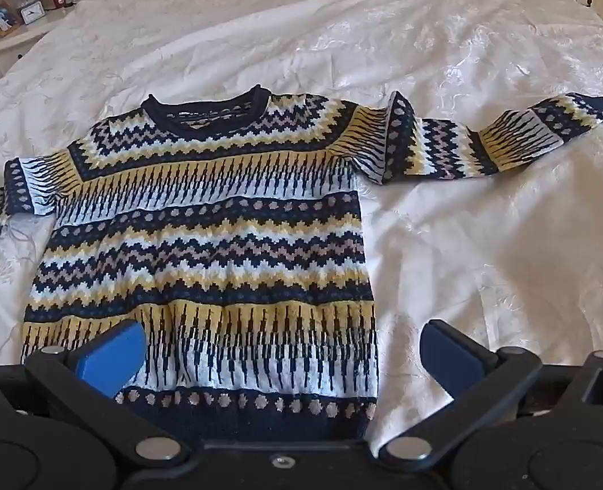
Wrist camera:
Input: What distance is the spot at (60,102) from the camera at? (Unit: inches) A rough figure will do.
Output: 28 inches
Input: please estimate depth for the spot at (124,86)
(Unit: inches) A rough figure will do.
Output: 28 inches
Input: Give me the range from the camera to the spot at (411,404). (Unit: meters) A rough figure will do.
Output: 0.32 meters
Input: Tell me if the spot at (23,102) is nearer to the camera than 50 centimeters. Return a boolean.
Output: false
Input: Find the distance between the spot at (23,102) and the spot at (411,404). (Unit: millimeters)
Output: 890 millimeters
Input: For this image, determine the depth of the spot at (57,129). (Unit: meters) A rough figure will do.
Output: 0.63 meters
